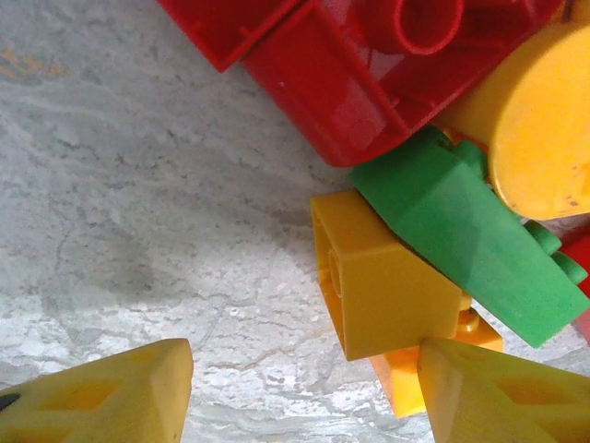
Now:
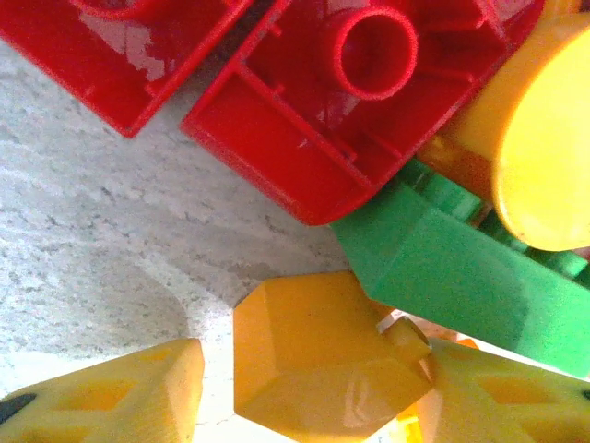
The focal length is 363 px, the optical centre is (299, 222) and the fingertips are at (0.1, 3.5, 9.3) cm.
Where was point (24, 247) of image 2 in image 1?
[93, 184]
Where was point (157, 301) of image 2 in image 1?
[204, 242]
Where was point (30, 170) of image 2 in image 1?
[107, 110]
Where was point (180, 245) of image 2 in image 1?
[231, 189]
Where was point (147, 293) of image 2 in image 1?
[197, 233]
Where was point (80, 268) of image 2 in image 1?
[140, 206]
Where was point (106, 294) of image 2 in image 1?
[160, 233]
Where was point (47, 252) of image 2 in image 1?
[113, 189]
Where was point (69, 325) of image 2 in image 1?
[124, 261]
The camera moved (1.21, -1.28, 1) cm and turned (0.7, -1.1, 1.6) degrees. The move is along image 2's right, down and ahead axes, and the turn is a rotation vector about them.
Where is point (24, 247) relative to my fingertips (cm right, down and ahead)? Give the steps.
Same point in image 1: (93, 184)
Lens distortion: small
With the camera's turn undone = (93, 184) rotated by (-0.7, 1.1, -1.6) degrees = (101, 194)
Disparity in x = 101 − 24 = 77 px
Pixels from centre = 101 − 299 = -198 px
Depth = (focal length × move right − pixels from centre × move ahead) ÷ disparity = (363 × 1.21 − (-198) × 1) ÷ 77 = (439.23 − (-198)) ÷ 77 = 637.23 ÷ 77 = 8.3 cm
Right of the camera = (x − centre x) × depth ÷ focal length = (24 − 299) × 8.3 ÷ 363 = -6.3 cm
Down from the camera = (y − centre y) × depth ÷ focal length = (247 − 222) × 8.3 ÷ 363 = 0.6 cm
From the fingertips = (right, down, depth) − fingertips = (-6.3, 0.6, 8.3) − (0.1, 3.5, 9.3) = (-6.4, -2.9, -1.0) cm
Would closing now pinch that exact spot? no
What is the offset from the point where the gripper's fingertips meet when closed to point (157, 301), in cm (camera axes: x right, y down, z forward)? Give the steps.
Same point in image 1: (204, 242)
Lens distortion: small
With the camera's turn undone = (204, 242) rotated by (-0.7, 1.1, -1.6) degrees = (212, 249)
Disparity in x = 212 − 157 = 55 px
Pixels from centre = 212 − 299 = -87 px
Depth = (focal length × move right − pixels from centre × move ahead) ÷ disparity = (363 × 1.21 − (-87) × 1) ÷ 55 = (439.23 − (-87)) ÷ 55 = 526.23 ÷ 55 = 9.6 cm
Right of the camera = (x − centre x) × depth ÷ focal length = (157 − 299) × 9.6 ÷ 363 = -3.8 cm
Down from the camera = (y − centre y) × depth ÷ focal length = (301 − 222) × 9.6 ÷ 363 = 2.1 cm
From the fingertips = (right, down, depth) − fingertips = (-3.8, 2.1, 9.6) − (0.1, 3.5, 9.3) = (-3.9, -1.4, 0.3) cm
Would closing now pinch that exact spot? maybe
